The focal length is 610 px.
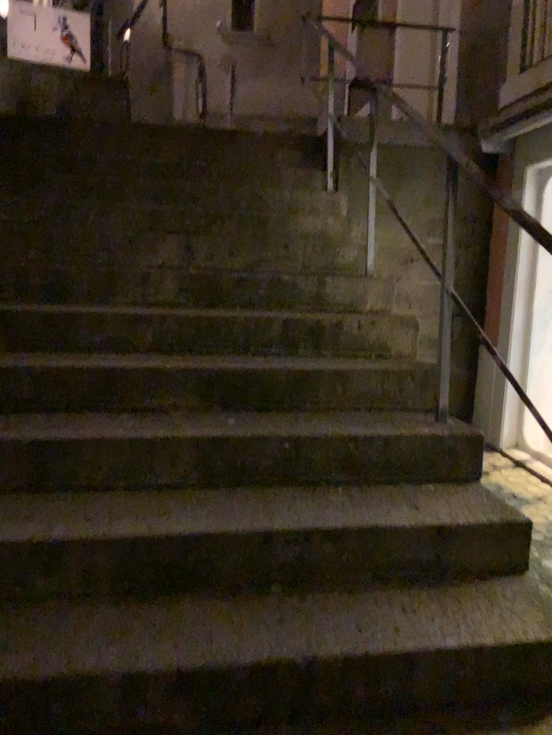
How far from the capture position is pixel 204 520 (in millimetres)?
1712

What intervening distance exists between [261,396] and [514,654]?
1.17 metres

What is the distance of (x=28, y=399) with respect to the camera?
2.12 meters

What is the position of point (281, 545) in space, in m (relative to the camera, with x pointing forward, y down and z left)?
(1.65, 0.51, -0.02)

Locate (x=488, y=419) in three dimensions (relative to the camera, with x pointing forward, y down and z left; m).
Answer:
(3.96, 0.39, -1.39)

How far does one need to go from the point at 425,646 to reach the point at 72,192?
3.12 m

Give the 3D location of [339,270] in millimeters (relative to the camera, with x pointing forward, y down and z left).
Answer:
(3123, -459, -330)

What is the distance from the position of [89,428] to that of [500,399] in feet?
9.45

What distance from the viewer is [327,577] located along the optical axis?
1.66m

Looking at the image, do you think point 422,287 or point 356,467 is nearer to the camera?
point 356,467

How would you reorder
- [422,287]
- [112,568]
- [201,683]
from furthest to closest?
[422,287] → [112,568] → [201,683]

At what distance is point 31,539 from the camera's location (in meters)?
1.57

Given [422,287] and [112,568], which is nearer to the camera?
[112,568]

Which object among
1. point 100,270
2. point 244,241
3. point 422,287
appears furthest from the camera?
point 422,287

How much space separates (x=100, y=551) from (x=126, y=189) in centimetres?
266

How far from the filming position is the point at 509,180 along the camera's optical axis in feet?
12.6

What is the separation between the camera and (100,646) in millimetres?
1387

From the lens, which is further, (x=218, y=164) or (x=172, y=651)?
(x=218, y=164)

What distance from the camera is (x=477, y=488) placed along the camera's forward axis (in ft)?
6.60

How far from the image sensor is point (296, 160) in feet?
14.5

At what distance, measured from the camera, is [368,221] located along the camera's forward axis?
3.01 m

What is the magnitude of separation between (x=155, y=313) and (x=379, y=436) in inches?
44.9

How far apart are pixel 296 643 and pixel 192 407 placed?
940 millimetres
